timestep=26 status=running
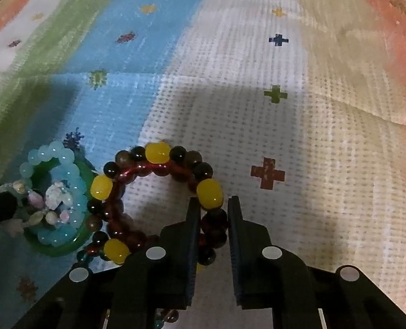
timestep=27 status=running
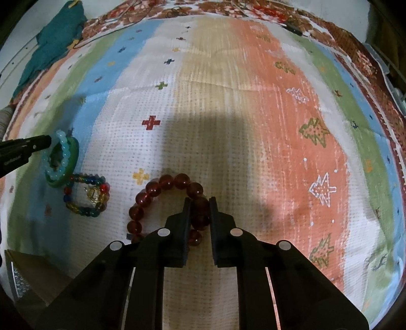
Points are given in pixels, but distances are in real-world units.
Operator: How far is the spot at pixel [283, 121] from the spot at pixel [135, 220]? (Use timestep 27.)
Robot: That's roughly 0.179 m.
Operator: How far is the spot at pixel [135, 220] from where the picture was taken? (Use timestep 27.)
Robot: It's 0.116 m away.
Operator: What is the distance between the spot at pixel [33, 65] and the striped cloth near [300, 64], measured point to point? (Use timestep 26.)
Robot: 0.265 m
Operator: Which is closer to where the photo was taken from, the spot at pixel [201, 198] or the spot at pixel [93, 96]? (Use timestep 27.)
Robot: The spot at pixel [201, 198] is nearer.
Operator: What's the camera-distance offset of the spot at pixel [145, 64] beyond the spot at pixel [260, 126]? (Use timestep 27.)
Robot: Estimated 0.050 m.
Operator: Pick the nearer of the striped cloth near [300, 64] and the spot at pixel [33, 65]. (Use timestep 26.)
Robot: It looks like the striped cloth near [300, 64] is nearer.
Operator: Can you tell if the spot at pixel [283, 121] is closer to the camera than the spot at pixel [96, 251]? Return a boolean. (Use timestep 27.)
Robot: false
